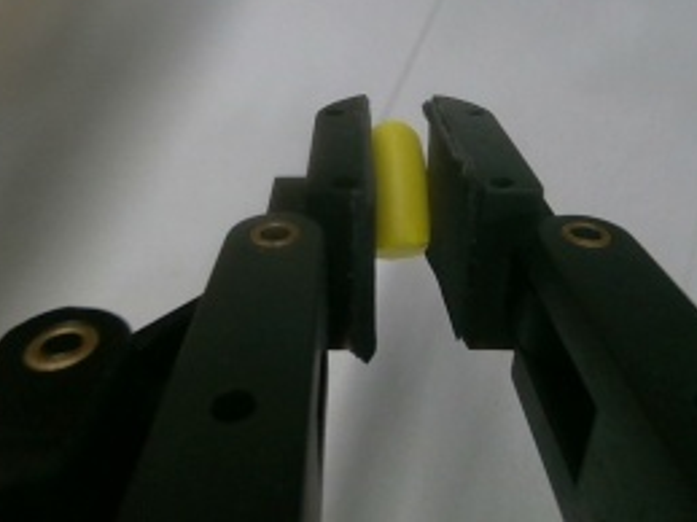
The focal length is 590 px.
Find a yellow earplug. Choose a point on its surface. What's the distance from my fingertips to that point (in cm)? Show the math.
Where the fingertips would meet: pixel (383, 174), depth: about 10.8 cm
Yellow earplug: pixel (399, 162), depth: about 10.2 cm
Ahead = object depth - fingertip depth = 10.2 - 10.8 = -0.6 cm
Right of the fingertips: about 0.3 cm
Down from the fingertips: about -0.2 cm
Straight-line distance = sqrt(ahead^2 + right^2 + down^2) = sqrt((-0.6)^2 + 0.3^2 + (-0.2)^2) = 0.7 cm
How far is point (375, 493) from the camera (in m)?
0.131
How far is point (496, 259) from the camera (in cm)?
8.6
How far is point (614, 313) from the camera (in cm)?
6.5
